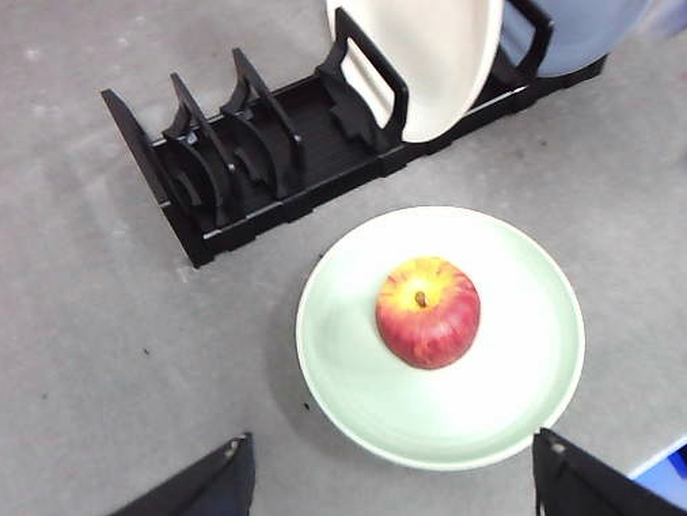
L/R offset from the jaws to the green plate near (x=494, y=394) (centimetres) ... right: 6.9
the apple near (x=426, y=312) lateral side vs the fingertips ... right
gripper approach distance the green plate near (x=494, y=394) (centimetres) ... 26.9
the apple near (x=426, y=312) ahead of fingertips along the gripper's pointing direction (centimetres) ... 25.3
